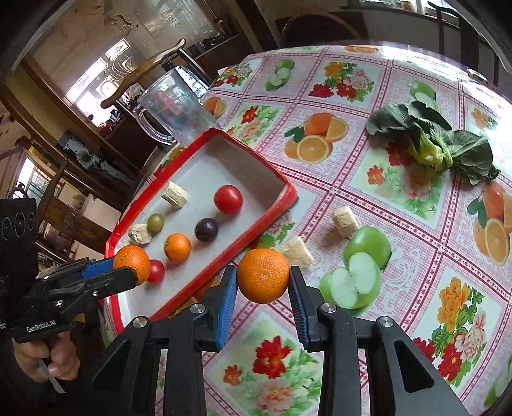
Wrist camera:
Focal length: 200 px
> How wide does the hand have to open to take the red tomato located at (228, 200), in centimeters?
About 3.3 cm.
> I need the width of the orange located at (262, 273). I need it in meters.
About 0.031 m.
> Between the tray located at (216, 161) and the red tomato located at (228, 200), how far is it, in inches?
About 4.4 in.
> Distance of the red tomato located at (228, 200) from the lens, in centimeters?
About 20.7 cm.
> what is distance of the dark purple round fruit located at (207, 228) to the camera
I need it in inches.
About 8.2 in.
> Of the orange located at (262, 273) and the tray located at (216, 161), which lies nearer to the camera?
The orange.
